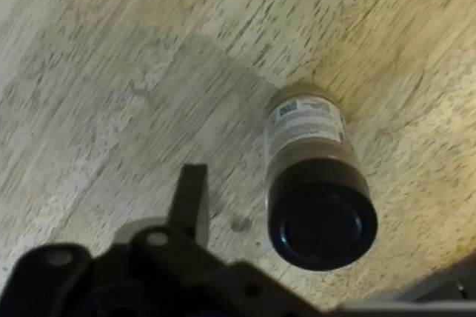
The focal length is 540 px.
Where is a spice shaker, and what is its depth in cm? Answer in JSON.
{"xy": [321, 178], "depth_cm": 21.2}
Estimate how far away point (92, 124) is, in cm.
31.3
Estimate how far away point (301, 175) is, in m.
0.216
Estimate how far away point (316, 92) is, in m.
0.295
